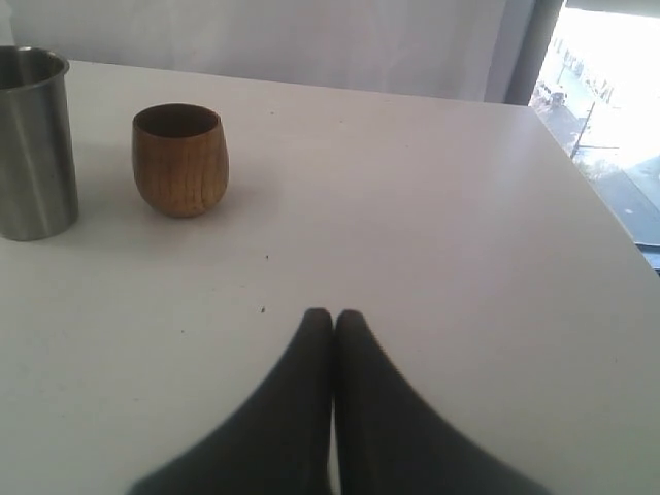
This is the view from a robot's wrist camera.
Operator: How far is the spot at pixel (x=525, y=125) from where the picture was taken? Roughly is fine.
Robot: 71 centimetres
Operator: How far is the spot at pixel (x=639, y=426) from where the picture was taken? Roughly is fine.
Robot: 32 centimetres
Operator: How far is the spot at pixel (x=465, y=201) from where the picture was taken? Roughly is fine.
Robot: 53 centimetres
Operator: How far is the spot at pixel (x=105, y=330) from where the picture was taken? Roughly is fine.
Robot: 34 centimetres
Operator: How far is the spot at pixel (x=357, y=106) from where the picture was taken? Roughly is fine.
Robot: 71 centimetres
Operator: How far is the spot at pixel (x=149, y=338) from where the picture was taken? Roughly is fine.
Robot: 34 centimetres
